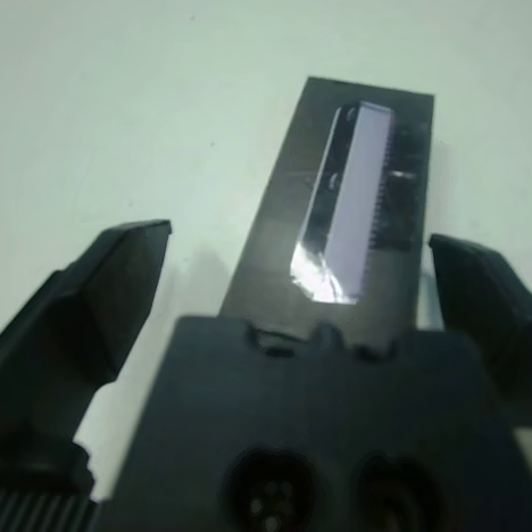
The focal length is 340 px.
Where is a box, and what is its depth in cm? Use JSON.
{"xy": [333, 248], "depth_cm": 9.9}
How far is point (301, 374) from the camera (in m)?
0.050
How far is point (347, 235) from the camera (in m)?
0.101
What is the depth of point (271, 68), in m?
0.183
